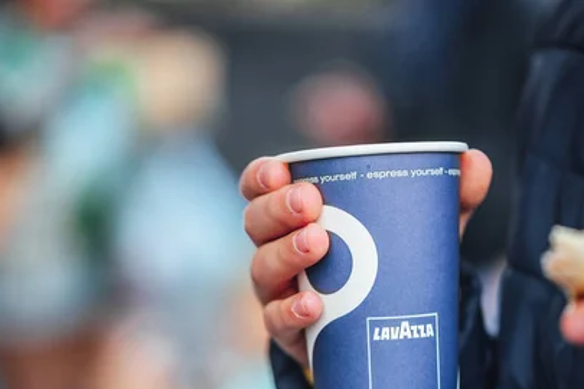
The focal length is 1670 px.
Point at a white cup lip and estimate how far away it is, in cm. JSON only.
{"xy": [372, 150], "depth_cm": 74.0}
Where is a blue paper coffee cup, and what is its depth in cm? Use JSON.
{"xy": [387, 298], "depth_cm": 74.7}
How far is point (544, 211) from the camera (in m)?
0.835
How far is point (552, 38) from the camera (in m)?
0.860
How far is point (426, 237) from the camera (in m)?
0.756
